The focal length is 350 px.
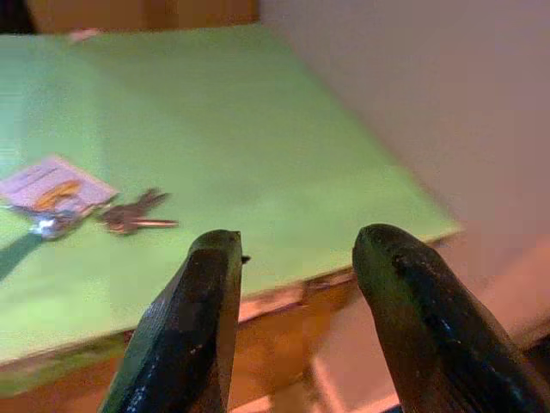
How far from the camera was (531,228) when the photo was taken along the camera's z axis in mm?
252

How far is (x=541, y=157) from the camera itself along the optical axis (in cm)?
23.6

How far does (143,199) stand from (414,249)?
251mm

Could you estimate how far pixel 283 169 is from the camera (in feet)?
1.093

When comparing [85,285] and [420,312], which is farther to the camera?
[85,285]

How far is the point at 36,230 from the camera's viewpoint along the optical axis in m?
0.254

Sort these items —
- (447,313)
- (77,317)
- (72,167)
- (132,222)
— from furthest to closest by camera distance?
(72,167) > (132,222) > (77,317) > (447,313)

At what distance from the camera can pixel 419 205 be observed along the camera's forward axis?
31.9 centimetres

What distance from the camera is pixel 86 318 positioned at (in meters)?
0.215

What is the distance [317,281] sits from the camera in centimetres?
25.6

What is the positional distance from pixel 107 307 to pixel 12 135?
221 millimetres

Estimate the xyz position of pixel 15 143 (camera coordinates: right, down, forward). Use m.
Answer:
(-0.241, -0.058, 0.320)

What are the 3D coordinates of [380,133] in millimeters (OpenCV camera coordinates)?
(116, -79, 383)

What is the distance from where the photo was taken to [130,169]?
309mm

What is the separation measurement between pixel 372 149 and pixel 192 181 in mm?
194

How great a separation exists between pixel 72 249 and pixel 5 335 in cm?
6.3

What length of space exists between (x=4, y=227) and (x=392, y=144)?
35.3cm

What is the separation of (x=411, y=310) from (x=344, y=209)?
0.240m

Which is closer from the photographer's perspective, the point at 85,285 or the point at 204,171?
the point at 85,285

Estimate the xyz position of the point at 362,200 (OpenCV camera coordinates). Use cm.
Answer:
(7.9, -0.4, 31.5)

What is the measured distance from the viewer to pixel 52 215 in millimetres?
264

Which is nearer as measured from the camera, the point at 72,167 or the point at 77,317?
the point at 77,317

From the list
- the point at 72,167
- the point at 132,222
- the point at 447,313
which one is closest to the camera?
the point at 447,313
